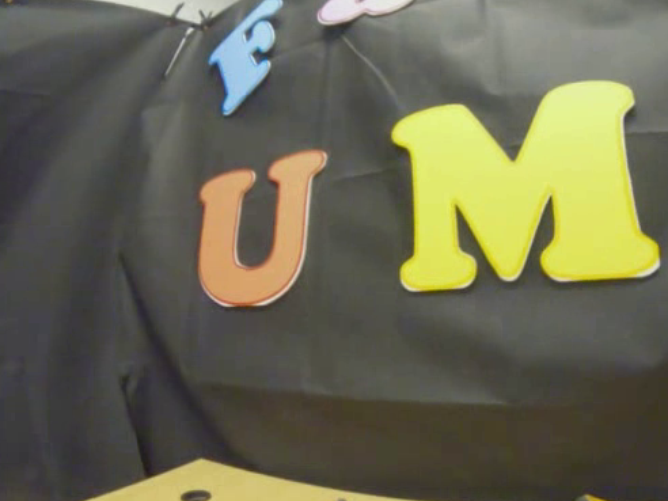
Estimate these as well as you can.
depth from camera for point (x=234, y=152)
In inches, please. Point (x=234, y=152) sits about 40.3 inches away.
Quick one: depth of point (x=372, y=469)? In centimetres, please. Roughly 60.2 centimetres.
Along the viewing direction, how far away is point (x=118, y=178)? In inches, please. Somewhere near 48.4 inches.
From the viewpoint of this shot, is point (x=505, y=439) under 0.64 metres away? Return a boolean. true
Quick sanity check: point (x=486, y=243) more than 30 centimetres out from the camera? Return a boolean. true
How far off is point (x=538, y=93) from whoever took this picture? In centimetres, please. I'd say 57.2 centimetres.
